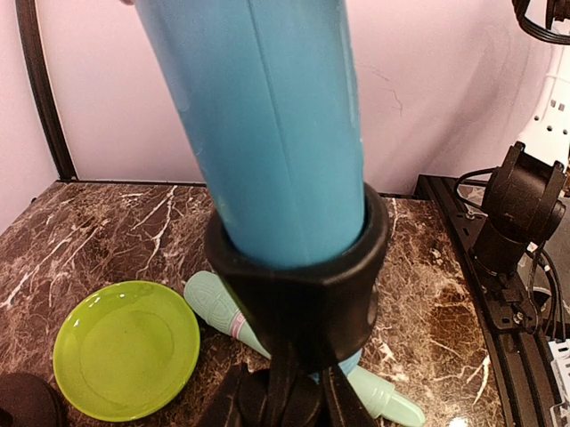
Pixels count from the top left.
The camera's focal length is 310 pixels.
### How far away from the viewer does the surface at (119, 34) sit?
a: 254 mm
b: 160 mm
c: 100 mm
d: 403 mm
d

### Let me know the depth of the surface at (263, 76).
a: 69 mm
b: 22 mm
c: 39 mm
c

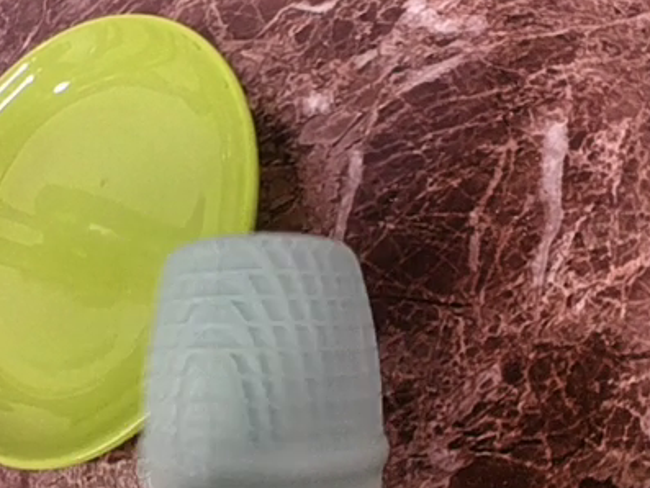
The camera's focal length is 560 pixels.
### How far away from the viewer does the surface at (61, 187) sit?
a: 106 mm
b: 174 mm
c: 65 mm
d: 286 mm
b

### Let me know the depth of the surface at (311, 210).
a: 148 mm
b: 72 mm
c: 303 mm
a

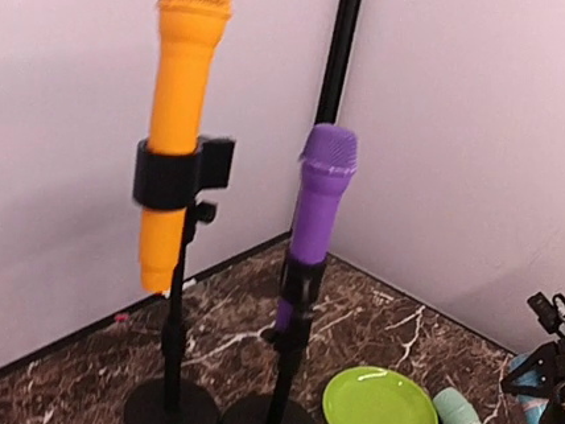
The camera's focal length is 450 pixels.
### How far away from the viewer does the surface at (281, 303) sit?
a: 415 mm
b: 728 mm
c: 236 mm
d: 134 mm
a

### Let me know the depth of the surface at (329, 7).
a: 758 mm
b: 1234 mm
c: 466 mm
d: 286 mm
a

